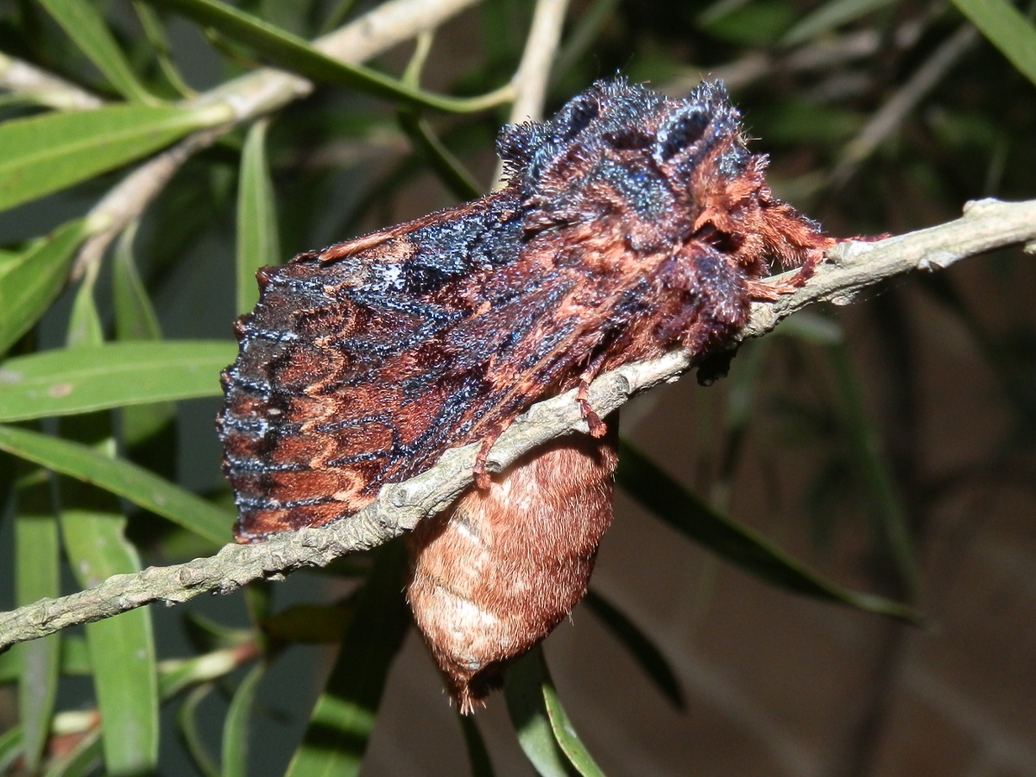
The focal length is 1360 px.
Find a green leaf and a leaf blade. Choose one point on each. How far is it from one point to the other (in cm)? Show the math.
Green leaf: at (736, 538), depth ≈ 9.0 cm
Leaf blade: at (254, 218), depth ≈ 9.4 cm
Difference across the image ≈ 3.9 cm
Depth difference = 9.4 - 9.0 = 0.4 cm
Straight-line distance = sqrt(difference across the image^2 + depth difference^2) = sqrt(3.9^2 + 0.4^2) = 3.9 cm
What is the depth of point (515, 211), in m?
0.061
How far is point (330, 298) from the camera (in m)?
0.063
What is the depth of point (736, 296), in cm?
5.8
